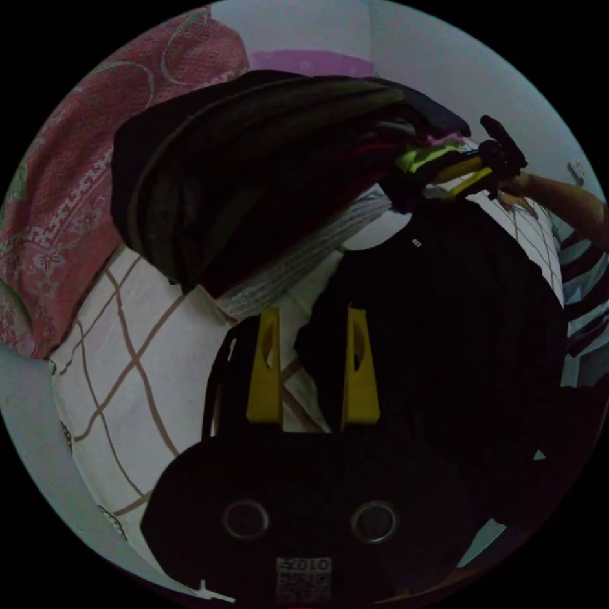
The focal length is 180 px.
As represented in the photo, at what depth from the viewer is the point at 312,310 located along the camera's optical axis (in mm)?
259

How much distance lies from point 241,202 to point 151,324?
32.0 centimetres

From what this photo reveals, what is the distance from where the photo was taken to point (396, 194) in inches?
11.96

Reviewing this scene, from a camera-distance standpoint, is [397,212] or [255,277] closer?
[255,277]

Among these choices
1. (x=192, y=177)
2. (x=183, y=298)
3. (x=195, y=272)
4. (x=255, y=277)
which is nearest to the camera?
(x=192, y=177)

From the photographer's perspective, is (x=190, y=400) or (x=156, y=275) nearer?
(x=190, y=400)

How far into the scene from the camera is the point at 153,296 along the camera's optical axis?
298 millimetres

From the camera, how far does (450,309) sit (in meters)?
0.224

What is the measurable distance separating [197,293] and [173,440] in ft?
0.844

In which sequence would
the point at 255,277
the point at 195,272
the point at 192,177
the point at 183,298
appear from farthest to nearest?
the point at 183,298 > the point at 255,277 > the point at 195,272 > the point at 192,177

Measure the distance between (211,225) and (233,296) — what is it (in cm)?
11.3

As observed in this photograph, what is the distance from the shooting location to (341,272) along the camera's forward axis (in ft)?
0.882

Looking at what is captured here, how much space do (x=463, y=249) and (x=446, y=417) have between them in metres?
0.313

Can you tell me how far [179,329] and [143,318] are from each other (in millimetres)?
112

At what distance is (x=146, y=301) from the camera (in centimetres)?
29.4

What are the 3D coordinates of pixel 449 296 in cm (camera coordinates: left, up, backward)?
(-22.7, 1.6, -23.1)

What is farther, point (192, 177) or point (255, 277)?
point (255, 277)

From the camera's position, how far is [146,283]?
1.025ft

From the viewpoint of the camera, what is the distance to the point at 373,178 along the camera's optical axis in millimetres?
223

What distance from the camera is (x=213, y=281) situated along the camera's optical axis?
0.508 ft

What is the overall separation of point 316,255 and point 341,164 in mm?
133

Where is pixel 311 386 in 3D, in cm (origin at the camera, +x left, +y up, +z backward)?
(-0.9, -10.8, -22.5)

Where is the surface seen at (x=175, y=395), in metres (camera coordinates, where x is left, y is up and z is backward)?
(0.208, -0.144, -0.225)
